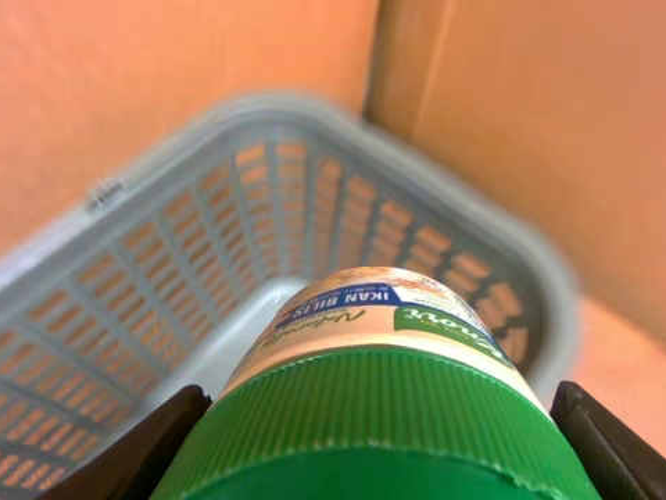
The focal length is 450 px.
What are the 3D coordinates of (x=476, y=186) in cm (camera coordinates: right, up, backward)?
(20.5, 9.0, -62.9)

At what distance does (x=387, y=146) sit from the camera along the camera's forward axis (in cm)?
34.9

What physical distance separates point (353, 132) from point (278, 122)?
64 millimetres

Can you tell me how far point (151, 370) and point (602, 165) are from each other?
519mm

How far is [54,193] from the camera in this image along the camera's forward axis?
379 mm

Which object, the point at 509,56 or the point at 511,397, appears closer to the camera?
the point at 511,397

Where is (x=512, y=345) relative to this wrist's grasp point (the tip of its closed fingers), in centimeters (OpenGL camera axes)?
(12.7, -3.6, -22.9)

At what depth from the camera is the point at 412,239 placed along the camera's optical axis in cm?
37.3

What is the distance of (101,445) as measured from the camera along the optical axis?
0.458 metres

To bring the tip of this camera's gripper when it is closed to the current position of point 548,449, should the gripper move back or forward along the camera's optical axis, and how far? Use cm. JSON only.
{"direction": "back", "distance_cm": 3.9}

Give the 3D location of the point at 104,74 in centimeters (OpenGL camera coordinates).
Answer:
(-17.4, 13.4, -35.5)

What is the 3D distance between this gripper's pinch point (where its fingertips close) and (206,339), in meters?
0.446

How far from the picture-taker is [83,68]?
34.0cm

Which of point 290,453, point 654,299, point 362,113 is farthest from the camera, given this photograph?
point 362,113

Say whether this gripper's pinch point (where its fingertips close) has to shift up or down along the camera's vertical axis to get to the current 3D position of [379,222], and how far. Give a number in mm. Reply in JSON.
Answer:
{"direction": "up", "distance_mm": 57}

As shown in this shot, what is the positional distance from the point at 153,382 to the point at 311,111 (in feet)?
1.042

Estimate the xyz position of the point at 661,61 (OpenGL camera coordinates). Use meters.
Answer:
(0.287, 0.165, -0.372)

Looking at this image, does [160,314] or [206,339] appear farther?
[206,339]

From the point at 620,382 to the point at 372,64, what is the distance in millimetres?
533

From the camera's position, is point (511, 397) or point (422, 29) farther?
point (422, 29)

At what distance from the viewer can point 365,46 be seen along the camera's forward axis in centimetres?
63.0

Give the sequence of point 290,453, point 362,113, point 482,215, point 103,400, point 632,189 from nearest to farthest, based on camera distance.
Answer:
1. point 290,453
2. point 482,215
3. point 103,400
4. point 632,189
5. point 362,113

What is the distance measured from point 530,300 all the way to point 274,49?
0.372 meters

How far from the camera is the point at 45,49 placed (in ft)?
1.023

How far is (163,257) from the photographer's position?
1.250 ft

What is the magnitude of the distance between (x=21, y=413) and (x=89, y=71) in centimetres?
26.1

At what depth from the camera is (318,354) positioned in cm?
6.9
